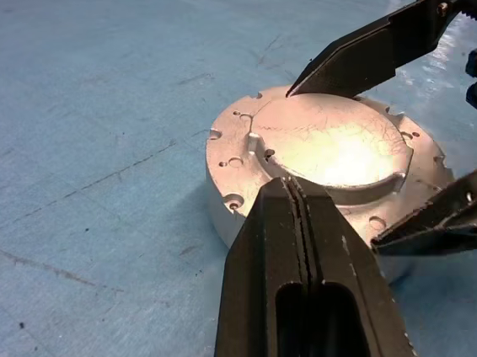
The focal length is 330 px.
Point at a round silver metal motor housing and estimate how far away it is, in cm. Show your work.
Location: (377, 162)
Edge pixels: (206, 167), (442, 163)
Span in the image = √((442 - 206)² + (167 - 163)²) = 236 px
True span ≈ 9.0 cm
Depth = focal length · true span / span in the image = 330 · 9.0 / 236 = 12.6 cm
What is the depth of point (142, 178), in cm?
15.7
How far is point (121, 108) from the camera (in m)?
0.20
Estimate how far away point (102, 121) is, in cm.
18.6
